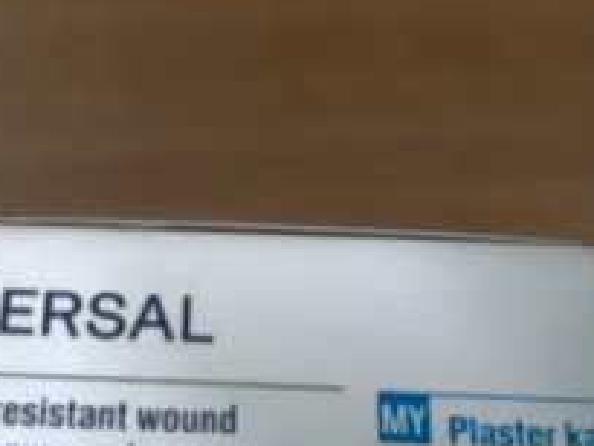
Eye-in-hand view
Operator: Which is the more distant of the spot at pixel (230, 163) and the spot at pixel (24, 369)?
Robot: spot at pixel (230, 163)
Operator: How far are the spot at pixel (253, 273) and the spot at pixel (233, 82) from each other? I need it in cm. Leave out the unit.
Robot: 23.1
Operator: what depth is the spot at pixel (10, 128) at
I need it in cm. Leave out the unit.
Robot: 27.6
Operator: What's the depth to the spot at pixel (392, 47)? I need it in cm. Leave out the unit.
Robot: 29.8
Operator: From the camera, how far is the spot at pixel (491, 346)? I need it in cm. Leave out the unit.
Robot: 6.3
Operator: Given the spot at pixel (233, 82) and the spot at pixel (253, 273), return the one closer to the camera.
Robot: spot at pixel (253, 273)
